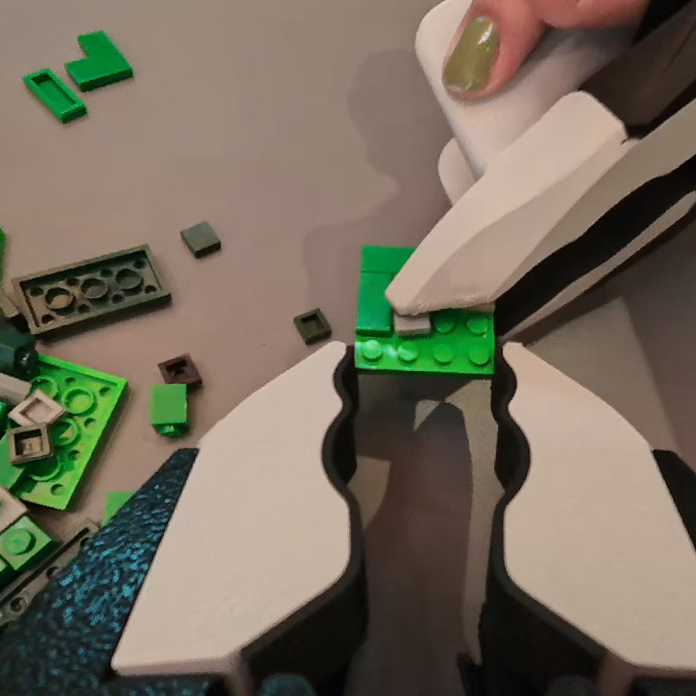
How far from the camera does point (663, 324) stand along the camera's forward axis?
0.586 feet

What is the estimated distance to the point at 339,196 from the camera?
18.0 cm

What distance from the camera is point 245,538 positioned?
78mm

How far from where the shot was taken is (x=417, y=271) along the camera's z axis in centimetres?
11.8

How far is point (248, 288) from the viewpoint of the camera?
0.535 feet

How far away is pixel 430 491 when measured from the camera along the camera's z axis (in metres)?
0.146
